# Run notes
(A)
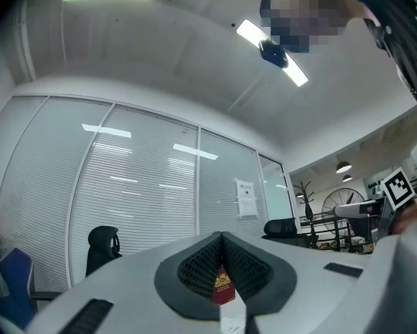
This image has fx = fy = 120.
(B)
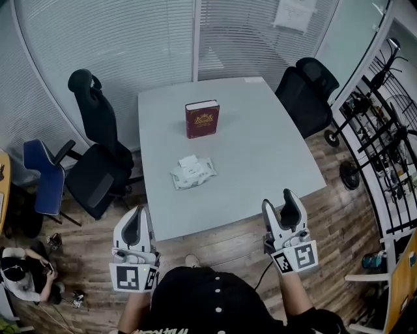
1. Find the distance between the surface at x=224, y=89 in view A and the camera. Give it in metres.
2.11 m.
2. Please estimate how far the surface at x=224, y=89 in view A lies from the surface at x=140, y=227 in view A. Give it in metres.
2.54 m.
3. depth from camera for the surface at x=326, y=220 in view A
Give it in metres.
1.23 m.
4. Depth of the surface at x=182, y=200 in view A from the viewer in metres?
1.04 m.
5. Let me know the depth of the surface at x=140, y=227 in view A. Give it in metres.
0.79 m.
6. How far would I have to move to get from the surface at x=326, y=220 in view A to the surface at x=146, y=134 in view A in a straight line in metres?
2.83 m.
